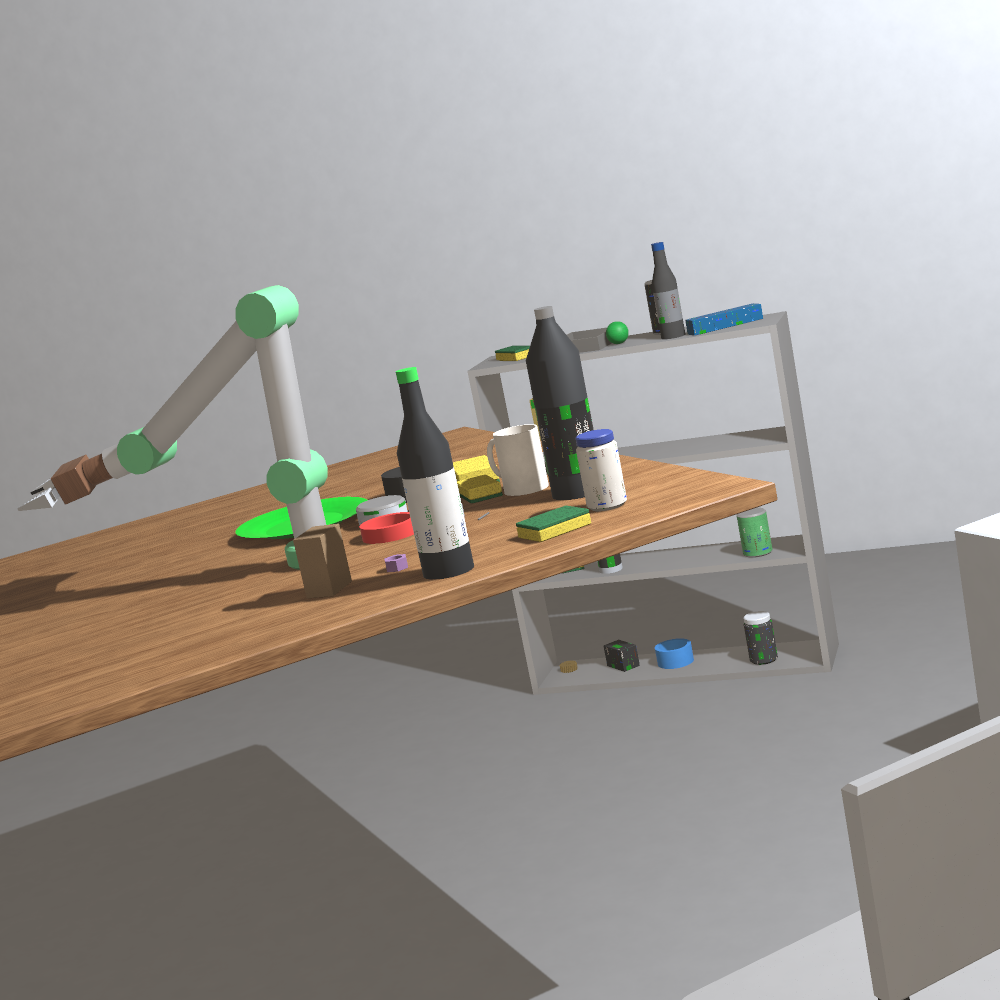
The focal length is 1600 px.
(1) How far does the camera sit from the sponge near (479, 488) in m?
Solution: 2.72 metres.
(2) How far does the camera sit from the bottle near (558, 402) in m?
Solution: 2.56 metres.
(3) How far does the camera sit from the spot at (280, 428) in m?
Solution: 2.47 metres.
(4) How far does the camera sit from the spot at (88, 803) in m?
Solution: 4.10 metres.
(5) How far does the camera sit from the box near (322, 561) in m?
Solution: 2.30 metres.
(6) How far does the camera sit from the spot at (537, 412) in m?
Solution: 2.60 metres.
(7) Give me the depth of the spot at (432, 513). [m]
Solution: 2.27 metres.
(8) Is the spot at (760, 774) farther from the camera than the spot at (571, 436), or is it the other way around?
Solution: The spot at (760, 774).
